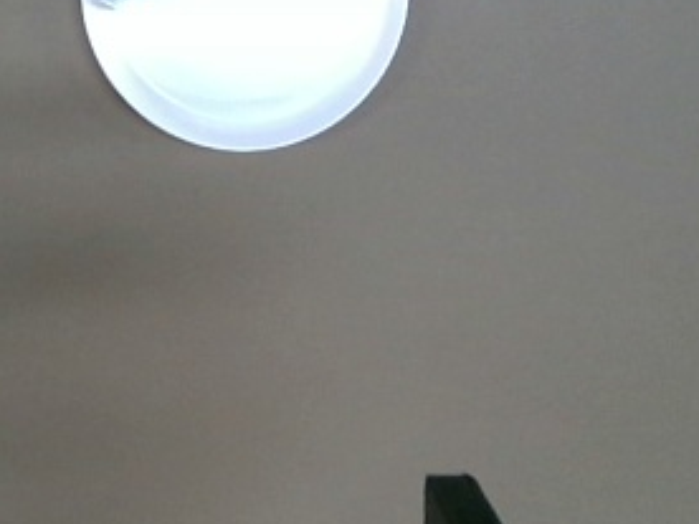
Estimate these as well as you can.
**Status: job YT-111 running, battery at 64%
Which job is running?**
YT-111

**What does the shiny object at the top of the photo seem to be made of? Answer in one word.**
Plastic

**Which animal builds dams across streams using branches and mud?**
The beaver

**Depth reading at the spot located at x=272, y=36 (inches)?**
22.0

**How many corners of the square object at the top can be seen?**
None; it's round, not square

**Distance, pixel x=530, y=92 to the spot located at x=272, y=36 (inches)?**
6.1

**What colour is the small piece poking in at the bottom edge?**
Black

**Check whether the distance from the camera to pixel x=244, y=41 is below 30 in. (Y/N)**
Y

